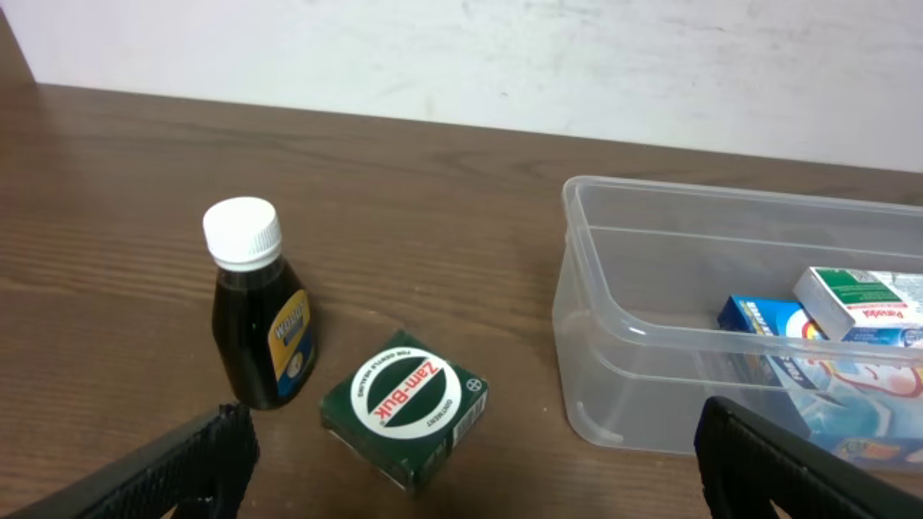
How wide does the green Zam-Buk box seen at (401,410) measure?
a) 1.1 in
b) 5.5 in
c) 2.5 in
c
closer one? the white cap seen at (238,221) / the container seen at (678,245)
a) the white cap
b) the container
a
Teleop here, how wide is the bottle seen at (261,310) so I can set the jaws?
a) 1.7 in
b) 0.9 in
a
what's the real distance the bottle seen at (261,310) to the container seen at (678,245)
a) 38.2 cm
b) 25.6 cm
b
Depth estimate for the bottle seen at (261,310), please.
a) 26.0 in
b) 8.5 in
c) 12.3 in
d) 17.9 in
b
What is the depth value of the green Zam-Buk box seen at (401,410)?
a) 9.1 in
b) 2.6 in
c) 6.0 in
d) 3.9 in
a
